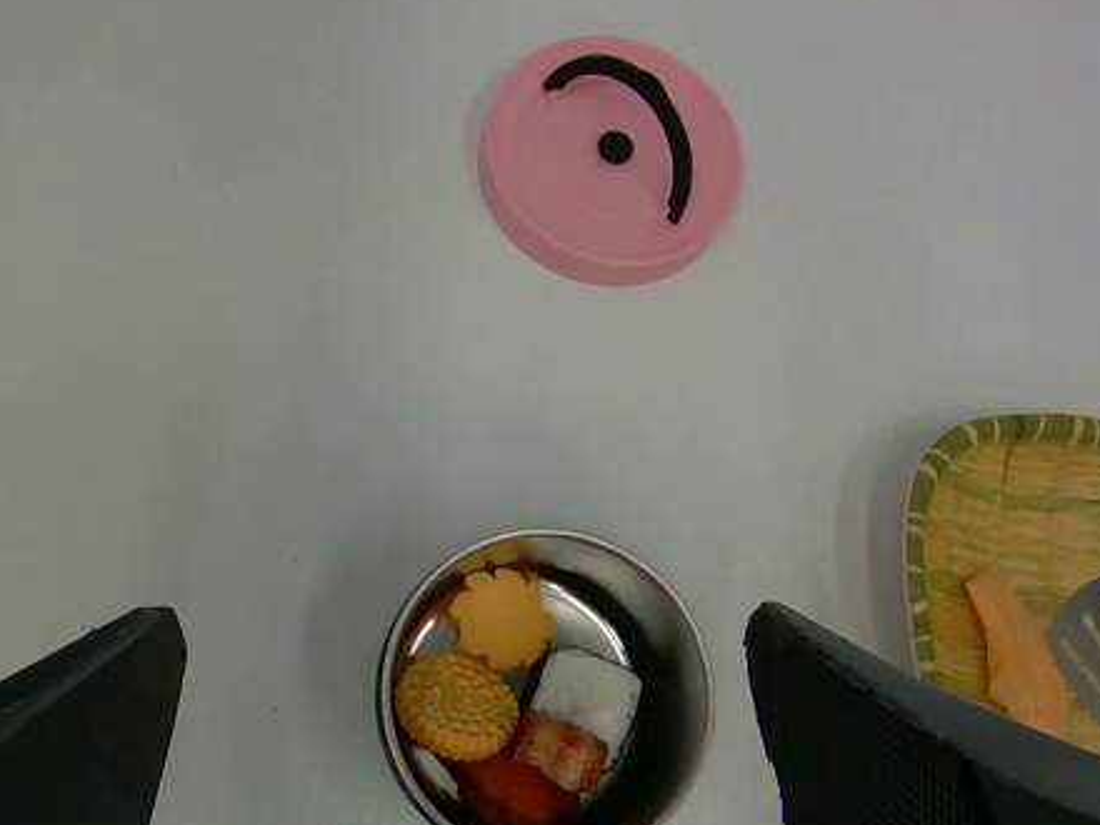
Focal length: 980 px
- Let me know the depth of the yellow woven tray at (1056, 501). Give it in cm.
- 43.6 cm.
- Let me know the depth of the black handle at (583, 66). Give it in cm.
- 45.1 cm.
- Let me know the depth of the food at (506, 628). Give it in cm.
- 38.0 cm.
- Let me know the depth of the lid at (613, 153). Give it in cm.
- 44.8 cm.
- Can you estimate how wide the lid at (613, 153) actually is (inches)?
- 4.7 in.
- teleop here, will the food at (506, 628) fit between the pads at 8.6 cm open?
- Yes.
